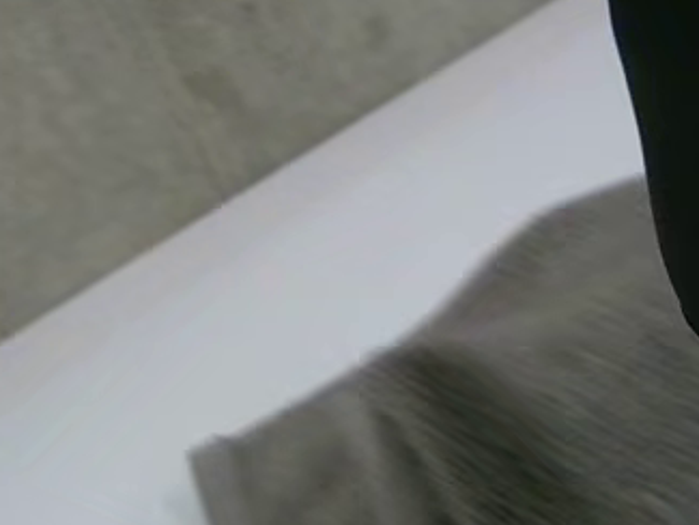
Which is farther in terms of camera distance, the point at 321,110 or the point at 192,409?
the point at 321,110

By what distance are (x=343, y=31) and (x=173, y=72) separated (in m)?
0.179

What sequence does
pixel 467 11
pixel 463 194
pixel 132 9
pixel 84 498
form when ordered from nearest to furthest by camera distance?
pixel 84 498 < pixel 463 194 < pixel 132 9 < pixel 467 11

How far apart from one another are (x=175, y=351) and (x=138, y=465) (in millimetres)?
111

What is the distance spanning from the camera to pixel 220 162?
79.9cm

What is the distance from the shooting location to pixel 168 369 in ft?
1.812

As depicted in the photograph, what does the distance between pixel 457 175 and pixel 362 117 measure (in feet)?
0.805

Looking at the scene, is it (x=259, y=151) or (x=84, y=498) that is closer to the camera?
(x=84, y=498)

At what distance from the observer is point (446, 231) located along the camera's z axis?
55.6 centimetres

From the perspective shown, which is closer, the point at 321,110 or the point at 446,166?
the point at 446,166

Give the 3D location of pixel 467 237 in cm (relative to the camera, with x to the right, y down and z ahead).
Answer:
(7.4, -1.6, 53.8)

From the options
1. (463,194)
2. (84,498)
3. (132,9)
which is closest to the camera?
(84,498)

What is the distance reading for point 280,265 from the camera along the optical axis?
2.023 ft

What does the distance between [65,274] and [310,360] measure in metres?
0.357

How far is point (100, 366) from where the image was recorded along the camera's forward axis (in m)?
0.603

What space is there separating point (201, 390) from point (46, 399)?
6.09 inches

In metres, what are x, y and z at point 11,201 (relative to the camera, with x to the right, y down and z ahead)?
(-0.297, -0.054, 0.722)

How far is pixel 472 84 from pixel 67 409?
46.6 cm

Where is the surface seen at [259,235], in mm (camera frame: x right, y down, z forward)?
(-74, -23, 690)

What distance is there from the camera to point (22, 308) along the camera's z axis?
0.744m

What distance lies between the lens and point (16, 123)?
2.332 feet

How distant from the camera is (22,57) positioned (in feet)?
2.304

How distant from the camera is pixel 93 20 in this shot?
2.368 feet
